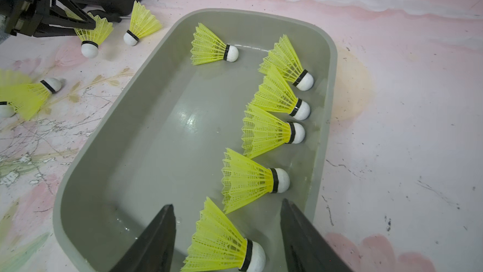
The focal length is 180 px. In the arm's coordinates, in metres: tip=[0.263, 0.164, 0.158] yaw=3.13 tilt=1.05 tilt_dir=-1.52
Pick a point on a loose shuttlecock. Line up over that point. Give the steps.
Loose shuttlecock: at (222, 246)
Spot straight below the gripper: (240, 227)
Error right in the image: about -0.016 m
Error up in the image: about -0.016 m
Image right, in the arm's axes = (cos(yaw), sin(yaw)) = (cos(3.13), sin(3.13)) = (-1.000, 0.012)
Image up, in the arm's axes = (-sin(yaw), cos(yaw)) = (-0.012, -1.000)
Move = error right * image right + error up * image up = -0.016 * (-1.000, 0.012) + (-0.016) * (-0.012, -1.000) = (0.016, 0.016) m
Goal = tip + move = (0.263, 0.164) + (0.016, 0.016) = (0.279, 0.180) m
Length of the move = sqrt(0.016^2 + 0.016^2) = 0.023 m
Lined up before the move (within 0.02 m)? 0.023 >= 0.02, so no
